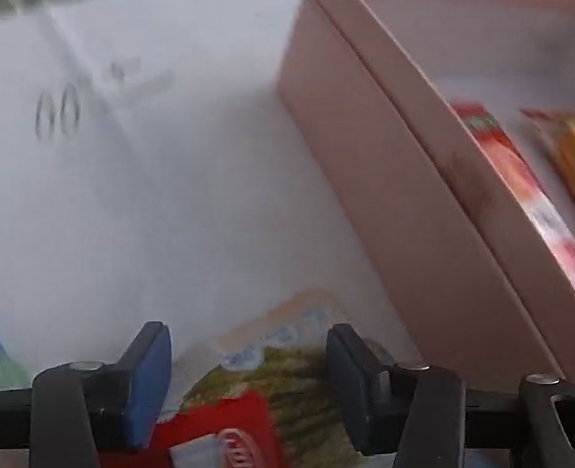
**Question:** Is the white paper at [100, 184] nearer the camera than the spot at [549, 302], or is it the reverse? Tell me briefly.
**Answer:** the spot at [549, 302]

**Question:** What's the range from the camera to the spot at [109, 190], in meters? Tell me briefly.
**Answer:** Roughly 0.201 m.

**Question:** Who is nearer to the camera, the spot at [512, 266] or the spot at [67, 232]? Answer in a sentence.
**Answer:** The closer one is the spot at [512, 266].

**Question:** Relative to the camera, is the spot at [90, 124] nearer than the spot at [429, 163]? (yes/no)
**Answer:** no

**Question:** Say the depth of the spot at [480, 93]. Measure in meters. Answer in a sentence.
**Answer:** The spot at [480, 93] sits about 0.294 m away.

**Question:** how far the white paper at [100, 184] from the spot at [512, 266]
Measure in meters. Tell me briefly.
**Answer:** Somewhere around 0.138 m.

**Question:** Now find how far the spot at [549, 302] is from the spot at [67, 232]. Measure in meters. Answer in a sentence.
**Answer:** I'd say 0.149 m.

